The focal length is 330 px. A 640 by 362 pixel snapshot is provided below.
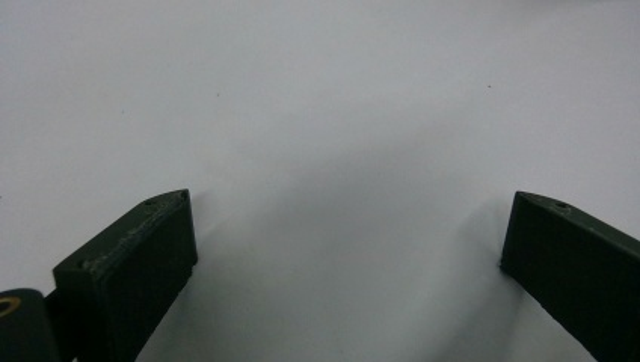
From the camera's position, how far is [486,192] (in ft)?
0.370

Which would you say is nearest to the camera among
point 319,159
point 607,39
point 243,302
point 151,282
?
point 151,282

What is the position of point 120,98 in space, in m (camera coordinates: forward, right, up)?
(0.128, -0.079, 0.032)

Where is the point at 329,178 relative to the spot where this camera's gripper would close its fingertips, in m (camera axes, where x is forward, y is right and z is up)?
(0.001, -0.006, 0.008)

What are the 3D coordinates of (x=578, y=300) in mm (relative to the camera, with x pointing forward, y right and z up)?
(70, 56, -26)

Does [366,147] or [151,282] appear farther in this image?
[366,147]

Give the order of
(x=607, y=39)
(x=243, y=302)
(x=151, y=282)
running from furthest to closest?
(x=607, y=39), (x=243, y=302), (x=151, y=282)

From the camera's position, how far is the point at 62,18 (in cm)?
14.7

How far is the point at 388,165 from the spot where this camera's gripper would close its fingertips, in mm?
20

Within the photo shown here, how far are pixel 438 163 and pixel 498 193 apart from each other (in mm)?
23

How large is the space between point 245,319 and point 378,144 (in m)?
0.073

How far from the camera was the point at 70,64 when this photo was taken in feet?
0.443

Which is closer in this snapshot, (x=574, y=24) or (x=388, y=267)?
(x=388, y=267)

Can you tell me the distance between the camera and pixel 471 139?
0.122 m

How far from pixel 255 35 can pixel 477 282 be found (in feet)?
0.425

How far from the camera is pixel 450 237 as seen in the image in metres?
0.106

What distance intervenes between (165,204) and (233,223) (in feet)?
0.114

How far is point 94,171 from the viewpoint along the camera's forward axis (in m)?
0.114

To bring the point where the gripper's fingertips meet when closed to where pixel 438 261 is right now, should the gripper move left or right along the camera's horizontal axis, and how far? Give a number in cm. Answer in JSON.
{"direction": "right", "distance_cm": 2.8}

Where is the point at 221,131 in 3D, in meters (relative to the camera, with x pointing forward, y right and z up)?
(0.122, -0.037, 0.018)

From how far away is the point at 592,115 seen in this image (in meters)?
0.127

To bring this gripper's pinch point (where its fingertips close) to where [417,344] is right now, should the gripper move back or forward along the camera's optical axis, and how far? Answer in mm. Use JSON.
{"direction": "back", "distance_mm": 20}

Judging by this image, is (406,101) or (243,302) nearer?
(243,302)

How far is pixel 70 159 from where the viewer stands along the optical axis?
0.382 ft

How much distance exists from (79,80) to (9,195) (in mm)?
51

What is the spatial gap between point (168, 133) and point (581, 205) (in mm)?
148

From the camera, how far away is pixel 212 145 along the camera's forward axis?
0.119 metres
